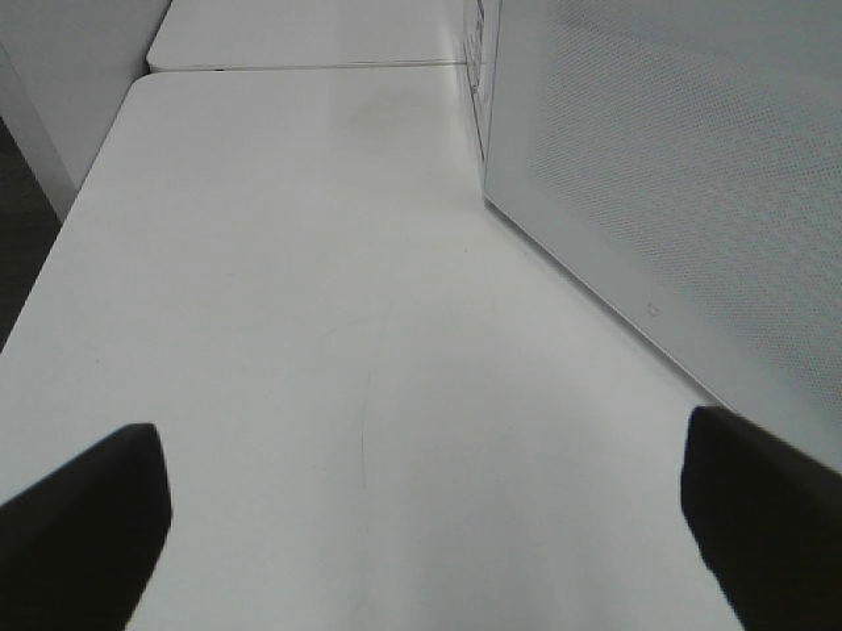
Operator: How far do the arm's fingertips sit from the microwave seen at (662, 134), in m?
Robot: Approximately 0.290 m
